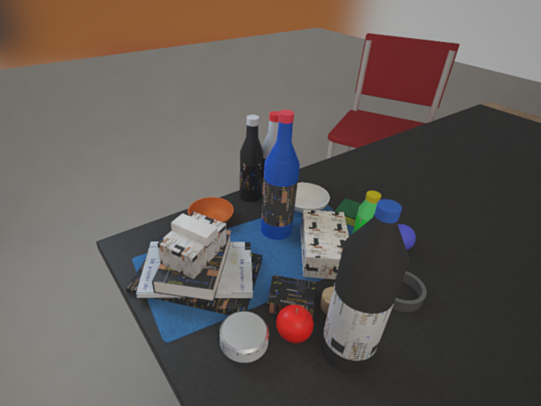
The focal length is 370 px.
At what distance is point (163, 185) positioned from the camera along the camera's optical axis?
7.273ft

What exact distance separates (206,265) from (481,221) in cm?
72.6

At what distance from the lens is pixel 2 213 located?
1.91 m

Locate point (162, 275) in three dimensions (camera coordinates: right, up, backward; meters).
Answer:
(-0.208, -0.139, -0.701)

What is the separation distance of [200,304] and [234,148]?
204.1 centimetres

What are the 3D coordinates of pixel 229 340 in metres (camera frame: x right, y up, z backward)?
(-0.071, -0.230, -0.624)

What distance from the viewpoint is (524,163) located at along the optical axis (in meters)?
1.28

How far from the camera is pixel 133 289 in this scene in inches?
28.47

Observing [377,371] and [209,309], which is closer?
[377,371]

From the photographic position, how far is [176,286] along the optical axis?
27.27 inches

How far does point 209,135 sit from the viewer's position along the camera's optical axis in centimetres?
281.0

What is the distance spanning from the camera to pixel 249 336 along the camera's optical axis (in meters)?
0.63

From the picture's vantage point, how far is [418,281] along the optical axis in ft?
2.57

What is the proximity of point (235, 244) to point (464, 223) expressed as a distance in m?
0.59

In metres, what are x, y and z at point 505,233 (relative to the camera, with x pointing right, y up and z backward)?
(0.574, -0.074, -0.974)

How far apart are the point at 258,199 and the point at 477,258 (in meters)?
0.54

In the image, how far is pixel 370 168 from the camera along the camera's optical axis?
1.20 meters

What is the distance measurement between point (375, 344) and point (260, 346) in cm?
18.2

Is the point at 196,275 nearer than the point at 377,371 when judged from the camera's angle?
No

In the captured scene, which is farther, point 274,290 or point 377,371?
point 274,290

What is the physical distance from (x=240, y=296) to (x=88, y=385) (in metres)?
0.85
